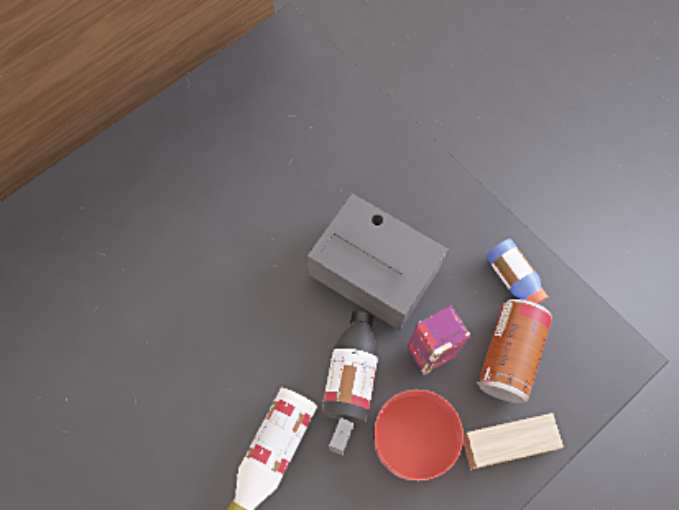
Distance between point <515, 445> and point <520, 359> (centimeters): 10.6
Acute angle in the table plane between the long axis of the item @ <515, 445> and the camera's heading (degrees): 77
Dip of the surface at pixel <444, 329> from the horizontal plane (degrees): 0
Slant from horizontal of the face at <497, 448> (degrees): 0
